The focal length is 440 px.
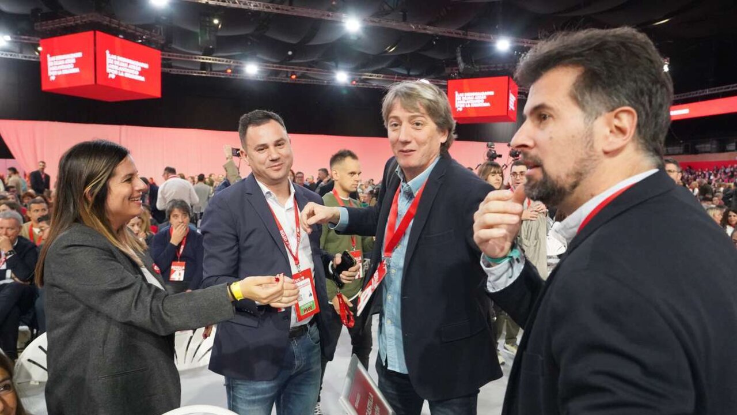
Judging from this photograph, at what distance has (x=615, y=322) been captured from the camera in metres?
0.58

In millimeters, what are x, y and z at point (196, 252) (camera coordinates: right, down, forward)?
(-1593, 419, 4055)

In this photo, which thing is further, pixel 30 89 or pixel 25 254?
pixel 30 89

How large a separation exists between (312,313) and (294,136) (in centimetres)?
1370

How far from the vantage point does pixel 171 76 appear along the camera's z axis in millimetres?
14297

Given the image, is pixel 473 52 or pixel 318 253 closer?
pixel 318 253

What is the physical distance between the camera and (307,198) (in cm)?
204

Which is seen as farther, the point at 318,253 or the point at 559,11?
the point at 559,11

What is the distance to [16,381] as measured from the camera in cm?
187

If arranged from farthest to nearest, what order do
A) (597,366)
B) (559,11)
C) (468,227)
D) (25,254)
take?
(559,11) → (25,254) → (468,227) → (597,366)

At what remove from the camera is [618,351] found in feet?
1.86

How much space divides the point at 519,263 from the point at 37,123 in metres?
14.9

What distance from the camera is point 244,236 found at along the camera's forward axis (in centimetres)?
170

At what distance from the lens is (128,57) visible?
783 centimetres

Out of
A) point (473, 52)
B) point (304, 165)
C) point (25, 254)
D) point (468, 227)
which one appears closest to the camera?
point (468, 227)

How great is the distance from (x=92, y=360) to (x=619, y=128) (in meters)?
1.54

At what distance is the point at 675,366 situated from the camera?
561 millimetres

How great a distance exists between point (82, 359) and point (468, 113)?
34.2 feet

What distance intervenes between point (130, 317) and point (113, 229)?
0.36 m

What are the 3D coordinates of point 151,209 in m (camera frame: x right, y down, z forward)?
(-3.63, 0.03, 7.30)

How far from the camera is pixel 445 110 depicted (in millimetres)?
1533

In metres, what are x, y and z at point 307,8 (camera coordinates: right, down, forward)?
(-1.17, -3.84, 8.45)

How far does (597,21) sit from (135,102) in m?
13.2
